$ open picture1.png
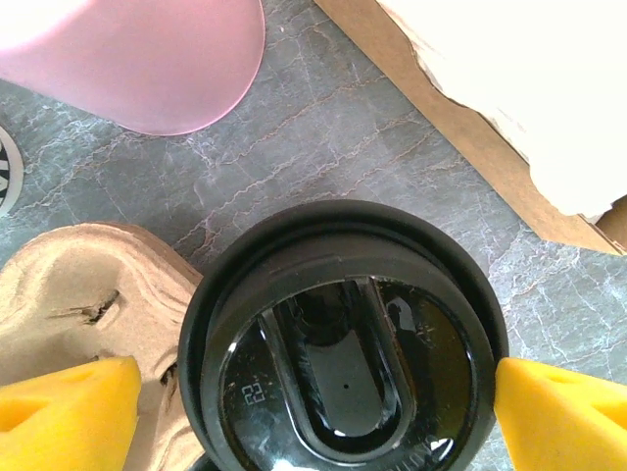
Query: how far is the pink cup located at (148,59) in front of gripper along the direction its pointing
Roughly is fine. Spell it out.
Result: Six centimetres.
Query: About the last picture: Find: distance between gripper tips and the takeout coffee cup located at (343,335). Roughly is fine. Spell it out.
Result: One centimetre.
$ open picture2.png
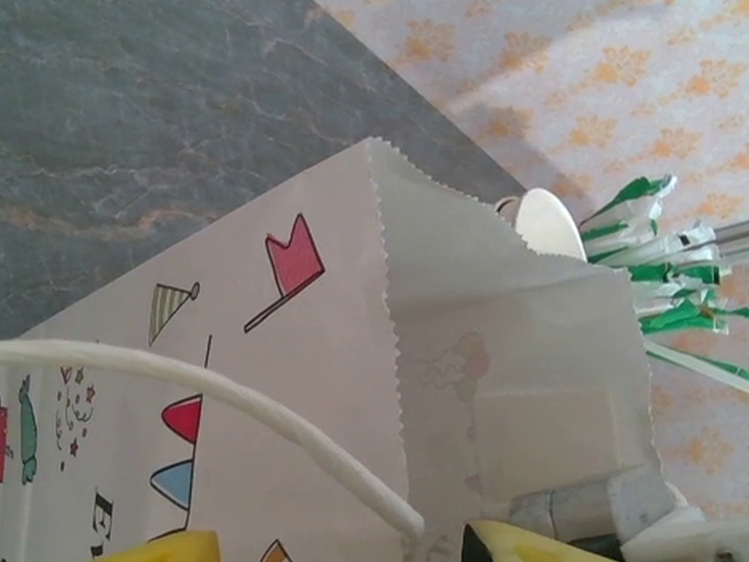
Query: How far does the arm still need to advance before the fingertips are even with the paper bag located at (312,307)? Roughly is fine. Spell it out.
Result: Four centimetres.
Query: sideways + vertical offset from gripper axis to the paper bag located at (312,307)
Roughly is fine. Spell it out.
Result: Left: one centimetre and up: two centimetres.
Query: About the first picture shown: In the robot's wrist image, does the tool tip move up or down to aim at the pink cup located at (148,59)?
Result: Up.
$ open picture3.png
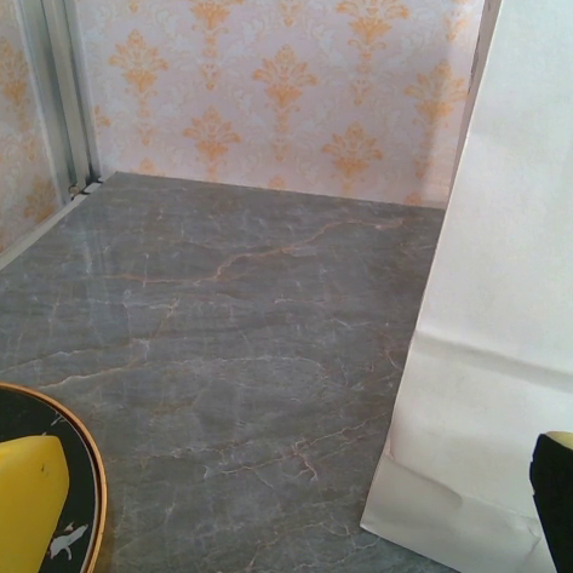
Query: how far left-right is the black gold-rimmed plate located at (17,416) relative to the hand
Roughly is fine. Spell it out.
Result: Left: twelve centimetres.
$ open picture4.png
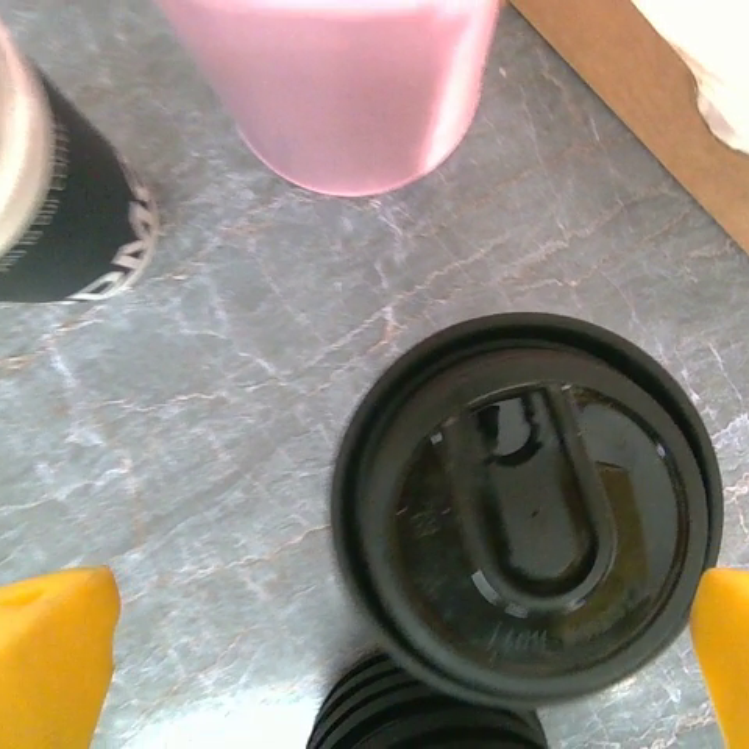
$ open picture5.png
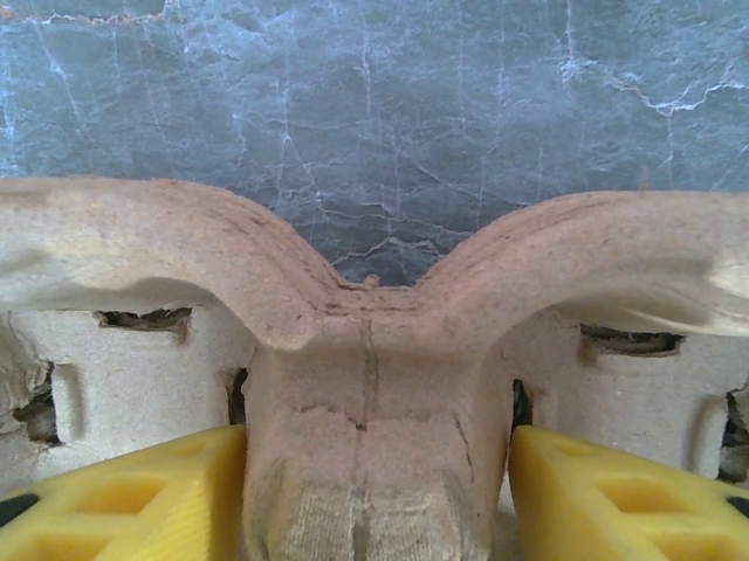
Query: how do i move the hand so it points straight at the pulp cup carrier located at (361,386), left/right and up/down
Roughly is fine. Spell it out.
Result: Left: zero centimetres and up: three centimetres.
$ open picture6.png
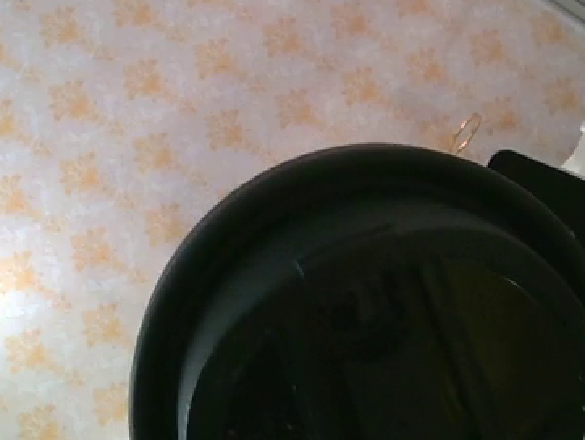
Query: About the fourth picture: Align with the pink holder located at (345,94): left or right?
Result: Left.
